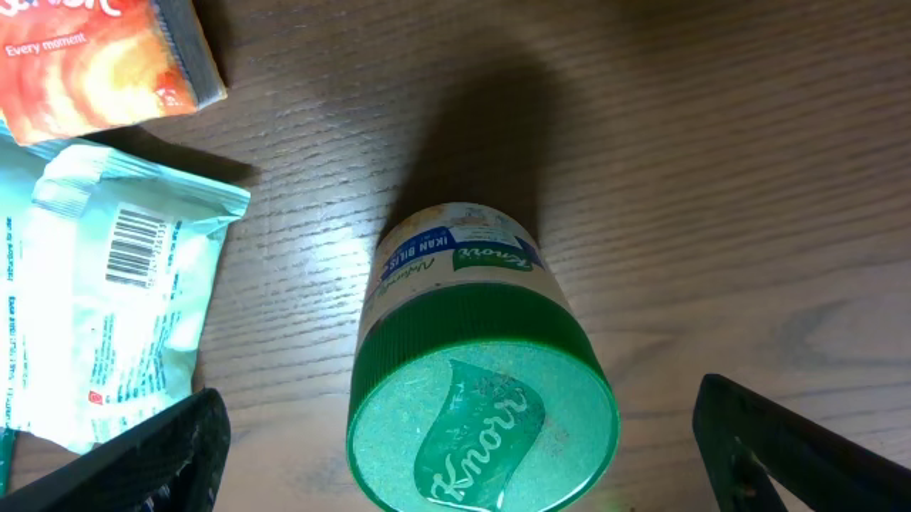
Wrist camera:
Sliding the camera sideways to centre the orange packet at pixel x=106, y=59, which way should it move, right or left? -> left
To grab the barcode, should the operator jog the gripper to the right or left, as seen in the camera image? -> left
